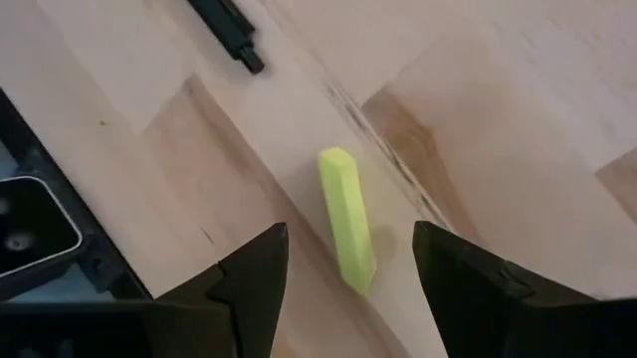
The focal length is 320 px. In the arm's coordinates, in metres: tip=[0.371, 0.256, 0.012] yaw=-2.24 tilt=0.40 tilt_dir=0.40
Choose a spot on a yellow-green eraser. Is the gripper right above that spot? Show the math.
Yellow-green eraser: at (347, 218)
Going straight down, the gripper lands at: (360, 230)
Error right in the image ≈ -0.004 m
Error up in the image ≈ 0.003 m
Image right, in the arm's axes = (cos(yaw), sin(yaw)) = (cos(-2.24), sin(-2.24)) = (-0.620, -0.784)
Image up, in the arm's axes = (-sin(yaw), cos(yaw)) = (0.784, -0.620)
Move = error right × image right + error up × image up = -0.004 × (-0.620, -0.784) + 0.003 × (0.784, -0.620) = (0.005, 0.001) m
Target = tip + move = (0.371, 0.256) + (0.005, 0.001) = (0.376, 0.257) m
Length of the move = √(0.005² + 0.001²) = 0.005 m
Lined up (within 0.02 m)? 0.005 < 0.02, so yes
